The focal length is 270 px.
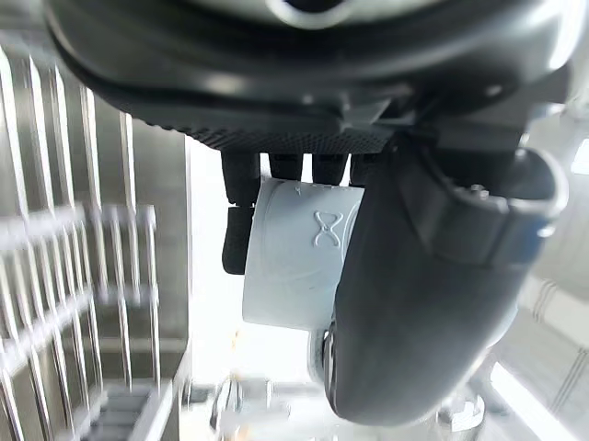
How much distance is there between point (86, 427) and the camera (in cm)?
27.8

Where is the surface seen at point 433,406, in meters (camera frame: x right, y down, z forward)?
(0.030, 0.042, 0.066)

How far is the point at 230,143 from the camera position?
0.235 ft

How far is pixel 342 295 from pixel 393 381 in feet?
0.074

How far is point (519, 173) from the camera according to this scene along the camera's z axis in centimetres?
4.8

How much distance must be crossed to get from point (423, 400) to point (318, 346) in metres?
0.042

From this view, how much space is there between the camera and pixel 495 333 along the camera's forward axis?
0.176 feet

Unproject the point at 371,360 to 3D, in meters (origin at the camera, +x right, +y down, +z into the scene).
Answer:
(0.015, 0.029, 0.064)

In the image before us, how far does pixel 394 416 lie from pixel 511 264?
0.048m

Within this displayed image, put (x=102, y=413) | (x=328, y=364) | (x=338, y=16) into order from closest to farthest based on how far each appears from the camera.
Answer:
(x=338, y=16), (x=328, y=364), (x=102, y=413)

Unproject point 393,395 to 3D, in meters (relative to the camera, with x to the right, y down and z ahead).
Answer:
(0.021, 0.039, 0.066)

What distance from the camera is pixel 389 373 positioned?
0.063 metres

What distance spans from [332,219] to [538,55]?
7.1 cm

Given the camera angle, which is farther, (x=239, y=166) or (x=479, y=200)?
(x=239, y=166)

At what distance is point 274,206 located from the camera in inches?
4.19

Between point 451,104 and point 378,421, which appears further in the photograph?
point 378,421

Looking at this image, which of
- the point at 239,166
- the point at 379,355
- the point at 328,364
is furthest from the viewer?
the point at 239,166

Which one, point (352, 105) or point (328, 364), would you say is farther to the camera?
point (328, 364)

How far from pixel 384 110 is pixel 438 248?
0.026 meters

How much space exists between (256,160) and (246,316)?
6.5 cm

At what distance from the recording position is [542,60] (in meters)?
0.042

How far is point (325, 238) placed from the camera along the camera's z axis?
102 millimetres

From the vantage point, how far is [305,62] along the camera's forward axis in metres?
0.042
